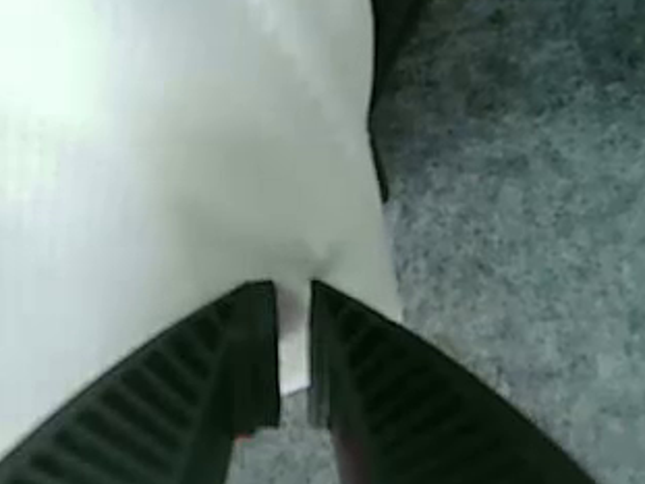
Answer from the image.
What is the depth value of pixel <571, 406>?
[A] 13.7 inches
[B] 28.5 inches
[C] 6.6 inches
C

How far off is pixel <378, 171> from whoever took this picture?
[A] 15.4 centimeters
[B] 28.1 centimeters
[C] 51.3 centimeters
A

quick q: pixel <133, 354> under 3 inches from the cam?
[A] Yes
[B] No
B

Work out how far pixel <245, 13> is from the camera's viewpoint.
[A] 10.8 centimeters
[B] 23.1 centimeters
A

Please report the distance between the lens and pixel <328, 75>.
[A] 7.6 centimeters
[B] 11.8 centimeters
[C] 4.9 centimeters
B

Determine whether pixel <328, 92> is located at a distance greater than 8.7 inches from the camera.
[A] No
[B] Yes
A

